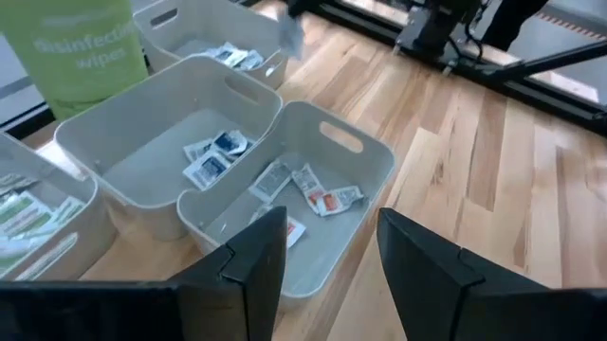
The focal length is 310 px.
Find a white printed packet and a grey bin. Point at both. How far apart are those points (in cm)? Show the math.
White printed packet: at (203, 171), depth ≈ 35.0 cm
Grey bin: at (125, 138), depth ≈ 34.6 cm
Difference across the image ≈ 9.5 cm
Depth difference = 35.0 - 34.6 = 0.4 cm
Total distance = sqrt(difference across the image^2 + depth difference^2) = sqrt(9.5^2 + 0.4^2) = 9.5 cm
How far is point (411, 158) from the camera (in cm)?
44.0
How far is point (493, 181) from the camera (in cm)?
43.9
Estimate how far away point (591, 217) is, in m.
0.425
